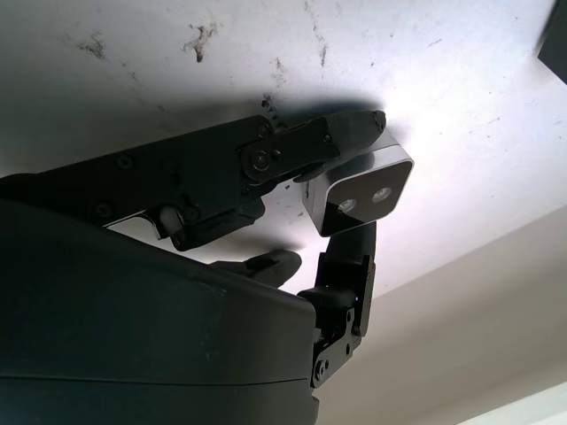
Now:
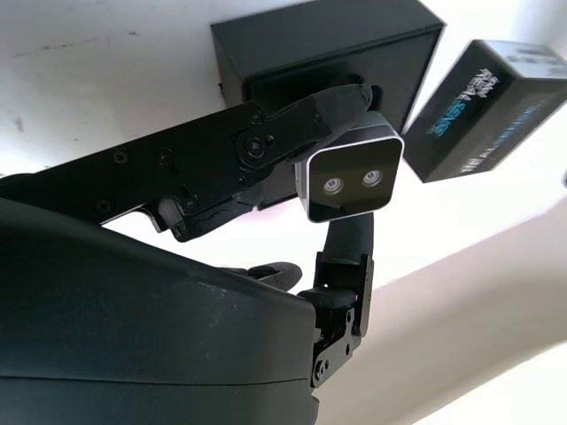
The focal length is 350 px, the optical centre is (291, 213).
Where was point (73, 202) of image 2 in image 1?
on the gripper
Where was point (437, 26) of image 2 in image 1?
out of view
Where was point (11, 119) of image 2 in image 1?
[317, 47]
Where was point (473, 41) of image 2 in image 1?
out of view
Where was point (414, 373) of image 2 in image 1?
out of view
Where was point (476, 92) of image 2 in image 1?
out of view
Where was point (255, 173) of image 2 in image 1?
on the gripper
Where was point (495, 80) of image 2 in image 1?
out of view
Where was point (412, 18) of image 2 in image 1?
out of view
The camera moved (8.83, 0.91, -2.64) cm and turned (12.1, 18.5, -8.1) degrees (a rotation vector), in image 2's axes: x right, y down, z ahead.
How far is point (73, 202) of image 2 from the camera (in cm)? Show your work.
Same point in image 1: it moves with the camera, so can't triangulate
Depth ≈ 7.0 cm
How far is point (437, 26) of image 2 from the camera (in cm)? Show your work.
Same point in image 1: out of view, so can't triangulate
Depth ≈ 13.7 cm
